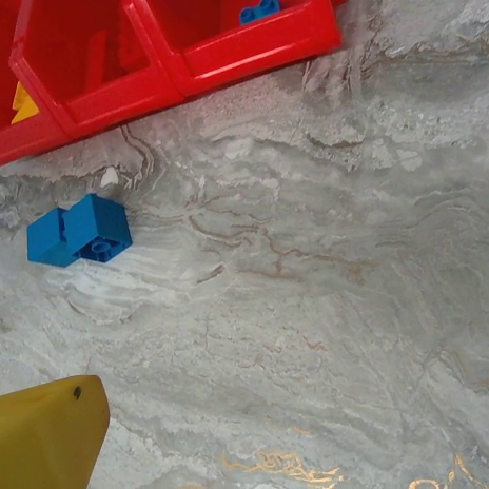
- Along the approach axis, how far is the blue brick located at x=46, y=241 ahead of the jaws? No need to be exact.
- 0.21 m.
- Would a move to the left bring the gripper in line with the blue brick located at x=46, y=241?
- Yes.
